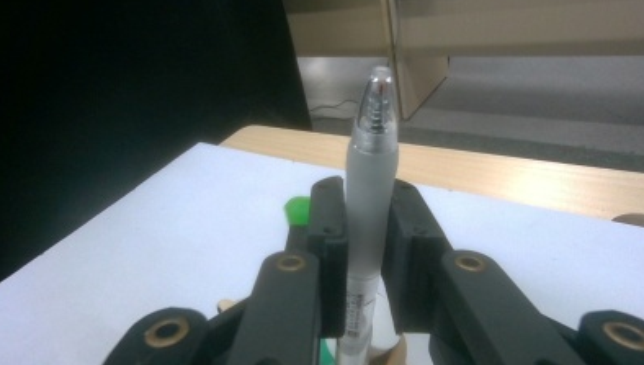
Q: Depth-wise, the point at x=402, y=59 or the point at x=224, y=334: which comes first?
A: point at x=224, y=334
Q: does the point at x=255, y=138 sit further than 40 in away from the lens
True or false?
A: false
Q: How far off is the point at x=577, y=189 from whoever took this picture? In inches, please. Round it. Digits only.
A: 13
